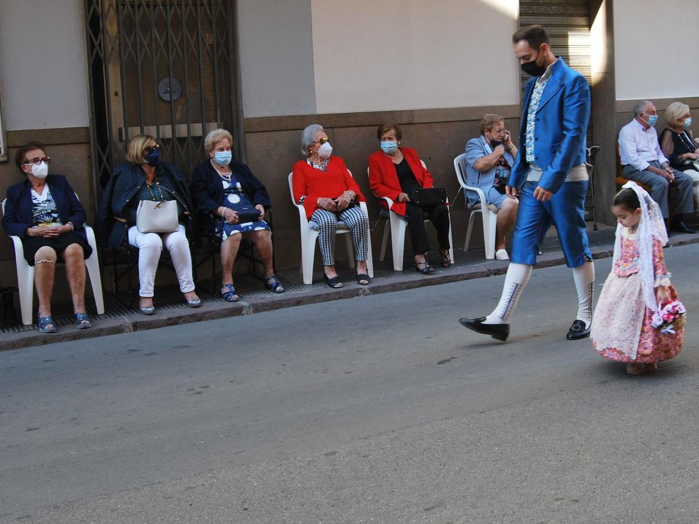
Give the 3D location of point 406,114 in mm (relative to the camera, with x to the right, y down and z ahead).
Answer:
(581, -1510, 10730)

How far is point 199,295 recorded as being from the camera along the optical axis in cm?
914

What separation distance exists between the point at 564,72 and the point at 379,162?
3660 millimetres

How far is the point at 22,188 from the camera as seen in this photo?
27.9ft

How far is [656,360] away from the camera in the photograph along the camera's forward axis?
5.87 meters

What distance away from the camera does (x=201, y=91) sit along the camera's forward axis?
993cm

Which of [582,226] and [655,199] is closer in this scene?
[582,226]

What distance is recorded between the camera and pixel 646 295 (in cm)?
577

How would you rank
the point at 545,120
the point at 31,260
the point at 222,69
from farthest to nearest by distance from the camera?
the point at 222,69 → the point at 31,260 → the point at 545,120

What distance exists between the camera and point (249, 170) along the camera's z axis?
956cm

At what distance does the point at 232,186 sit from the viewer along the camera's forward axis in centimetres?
926

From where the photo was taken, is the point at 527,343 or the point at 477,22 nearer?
the point at 527,343

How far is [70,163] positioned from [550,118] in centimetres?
453

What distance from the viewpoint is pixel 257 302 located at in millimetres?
8806

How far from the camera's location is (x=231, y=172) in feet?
30.8

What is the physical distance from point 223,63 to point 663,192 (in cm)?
493

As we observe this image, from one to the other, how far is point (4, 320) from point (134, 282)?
52.3 inches

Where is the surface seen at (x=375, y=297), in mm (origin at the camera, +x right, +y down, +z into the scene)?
(232, 303, 9145)

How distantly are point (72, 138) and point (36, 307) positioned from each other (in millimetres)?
1484

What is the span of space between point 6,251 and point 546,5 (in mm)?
6536

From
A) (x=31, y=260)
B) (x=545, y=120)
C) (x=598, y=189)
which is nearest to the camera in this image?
(x=545, y=120)

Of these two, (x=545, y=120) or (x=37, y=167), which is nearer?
(x=545, y=120)

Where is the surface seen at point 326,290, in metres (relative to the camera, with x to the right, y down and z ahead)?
(-0.19, 0.25, 9.17)
